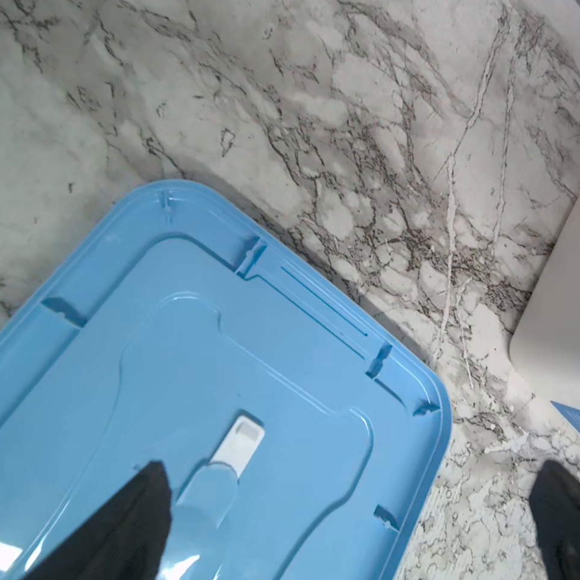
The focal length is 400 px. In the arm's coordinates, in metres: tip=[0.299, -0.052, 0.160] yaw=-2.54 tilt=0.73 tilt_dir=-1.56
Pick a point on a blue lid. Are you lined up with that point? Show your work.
Blue lid: at (185, 352)
Going straight down, the gripper lands at: (226, 382)
Gap right in the image ≈ -0.023 m
Gap up in the image ≈ 0.017 m
Image right, in the arm's axes = (cos(yaw), sin(yaw)) = (cos(-2.54), sin(-2.54)) = (-0.824, -0.566)
Image up, in the arm's axes = (-sin(yaw), cos(yaw)) = (0.566, -0.824)
Move = gap right × image right + gap up × image up = -0.023 × (-0.824, -0.566) + 0.017 × (0.566, -0.824) = (0.029, -0.001) m
New position = tip + move = (0.299, -0.052) + (0.029, -0.001) = (0.328, -0.053) m
Distance to move = √(0.029² + (-0.001)²) = 0.029 m
Lined up (within 0.02 m)? 0.029 ≥ 0.02, so no
